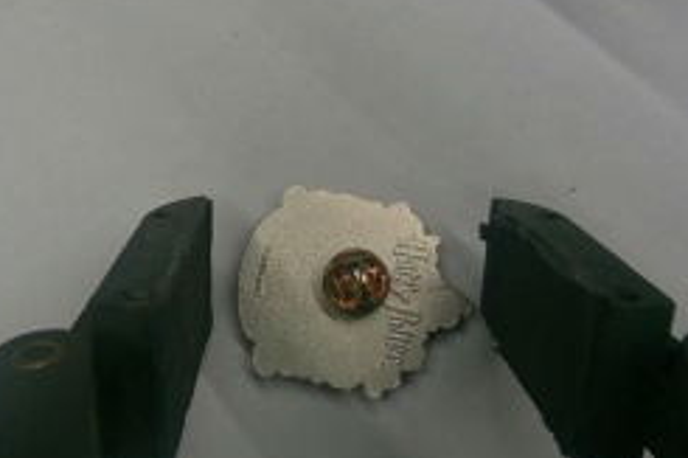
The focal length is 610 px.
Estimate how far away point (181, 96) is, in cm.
12.4
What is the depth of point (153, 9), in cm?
13.0
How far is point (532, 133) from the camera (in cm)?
12.0
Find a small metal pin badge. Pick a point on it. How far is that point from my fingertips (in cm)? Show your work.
Where the fingertips would meet: at (342, 242), depth ≈ 11.2 cm
Small metal pin badge: at (346, 290), depth ≈ 10.5 cm
Ahead = object depth − fingertip depth = 10.5 − 11.2 = -0.7 cm
Right of the fingertips ≈ 0.0 cm
Down from the fingertips ≈ 0.8 cm
Distance = √(ahead² + right² + down²) = √((-0.7)² + 0.0² + 0.8²) = 1.1 cm
